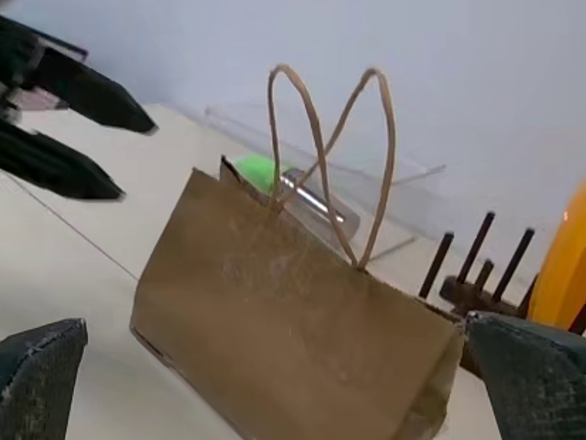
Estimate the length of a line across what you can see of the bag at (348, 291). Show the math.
True span ~ 16.8 cm
Edge pixels: (234, 180), (449, 390)
Apparent span = sqrt((449 - 234)**2 + (390 - 180)**2) = 301 px
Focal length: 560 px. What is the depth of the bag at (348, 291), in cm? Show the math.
Depth = focal length * true span / apparent span = 560 * 16.8 / 301 = 31.3 cm
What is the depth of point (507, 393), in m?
0.088
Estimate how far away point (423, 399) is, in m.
0.270
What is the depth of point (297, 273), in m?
0.306
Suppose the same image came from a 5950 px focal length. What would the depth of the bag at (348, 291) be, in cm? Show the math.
Depth = focal length * true span / apparent span = 5950 * 16.8 / 301 = 332.1 cm
